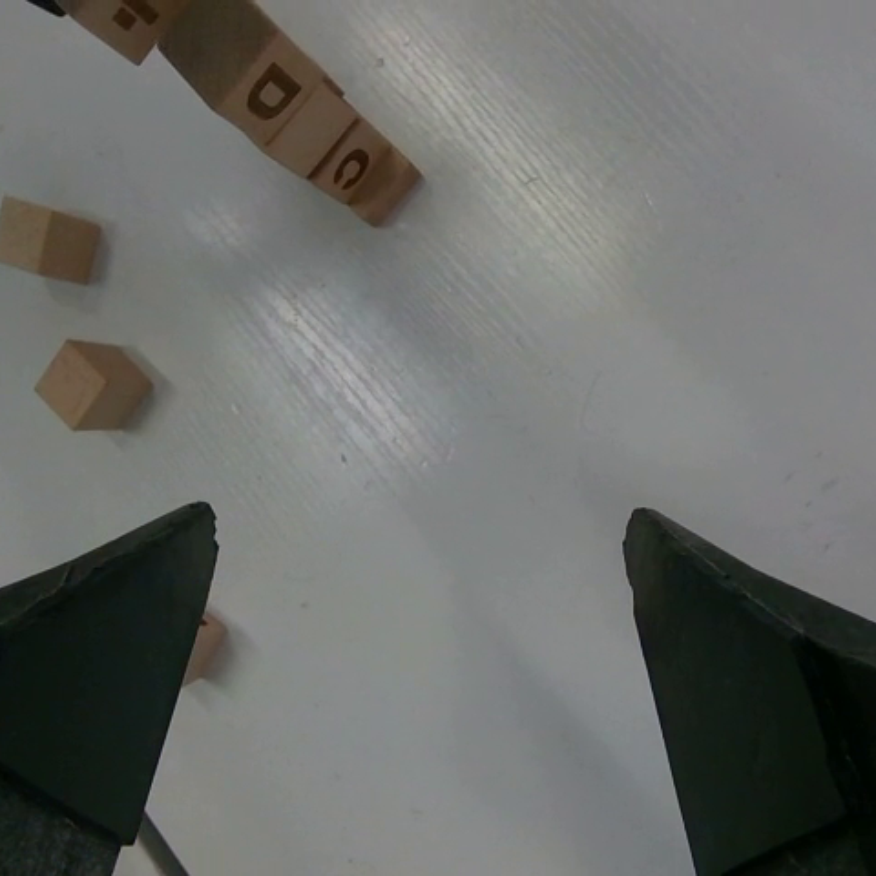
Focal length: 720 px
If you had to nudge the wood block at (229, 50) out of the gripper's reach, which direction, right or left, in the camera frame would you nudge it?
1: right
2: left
2
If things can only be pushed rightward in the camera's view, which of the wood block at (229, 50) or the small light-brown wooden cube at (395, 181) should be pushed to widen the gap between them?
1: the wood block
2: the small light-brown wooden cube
2
